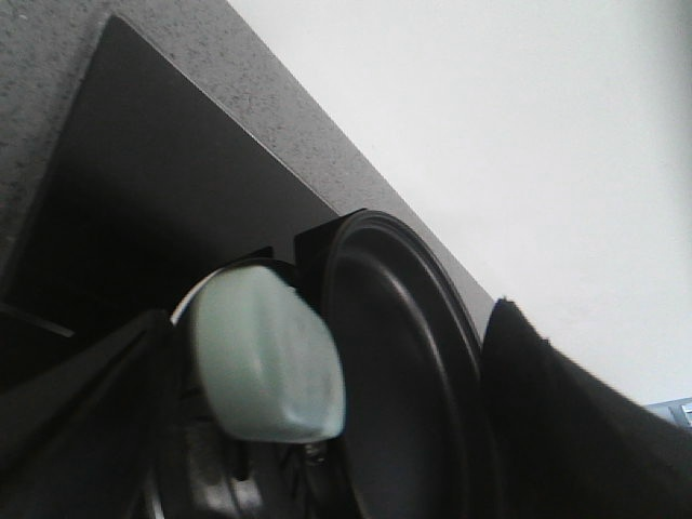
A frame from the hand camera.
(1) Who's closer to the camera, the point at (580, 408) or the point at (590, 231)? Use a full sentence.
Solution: Measured from the camera, the closer of the point at (580, 408) and the point at (590, 231) is the point at (580, 408).
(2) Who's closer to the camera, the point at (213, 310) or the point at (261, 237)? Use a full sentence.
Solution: Measured from the camera, the closer of the point at (213, 310) and the point at (261, 237) is the point at (213, 310).
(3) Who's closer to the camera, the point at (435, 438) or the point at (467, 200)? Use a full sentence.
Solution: Measured from the camera, the closer of the point at (435, 438) and the point at (467, 200) is the point at (435, 438).
